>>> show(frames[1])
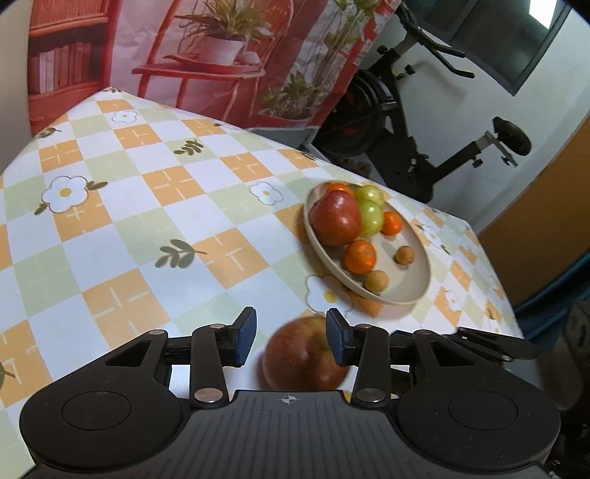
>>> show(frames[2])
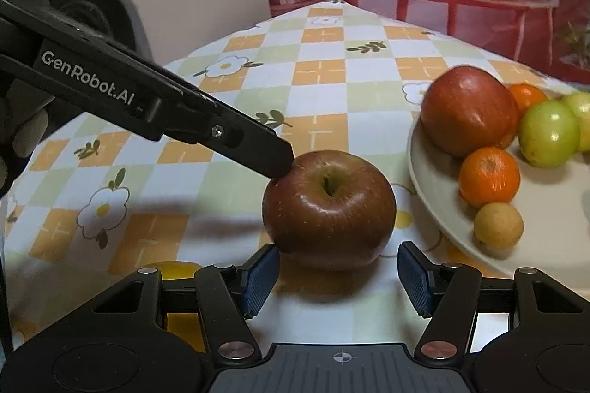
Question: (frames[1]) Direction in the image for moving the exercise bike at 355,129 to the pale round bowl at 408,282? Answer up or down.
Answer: down

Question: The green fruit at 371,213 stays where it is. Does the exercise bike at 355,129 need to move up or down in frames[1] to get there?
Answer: down

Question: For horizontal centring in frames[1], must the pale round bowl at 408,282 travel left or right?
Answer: left

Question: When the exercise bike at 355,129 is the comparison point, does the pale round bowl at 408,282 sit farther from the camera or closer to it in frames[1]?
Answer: closer

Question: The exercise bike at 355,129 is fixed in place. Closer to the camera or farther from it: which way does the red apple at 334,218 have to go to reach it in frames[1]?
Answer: farther

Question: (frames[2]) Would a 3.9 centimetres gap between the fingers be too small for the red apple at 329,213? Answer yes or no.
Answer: yes

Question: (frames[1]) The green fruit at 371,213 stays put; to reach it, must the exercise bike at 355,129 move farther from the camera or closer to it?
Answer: closer

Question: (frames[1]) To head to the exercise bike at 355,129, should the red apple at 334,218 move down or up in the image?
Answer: up

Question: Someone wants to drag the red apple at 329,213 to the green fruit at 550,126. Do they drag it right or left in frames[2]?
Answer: right

